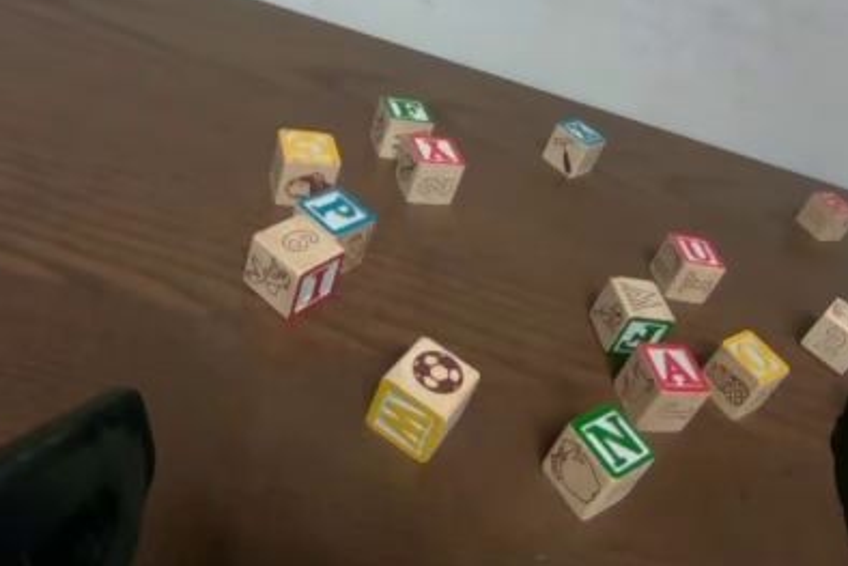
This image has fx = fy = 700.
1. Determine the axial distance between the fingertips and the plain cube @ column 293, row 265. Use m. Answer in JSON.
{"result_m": 0.182}
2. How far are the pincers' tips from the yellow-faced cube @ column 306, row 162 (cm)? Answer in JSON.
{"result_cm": 28.9}
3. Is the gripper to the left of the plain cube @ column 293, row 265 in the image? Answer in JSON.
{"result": false}
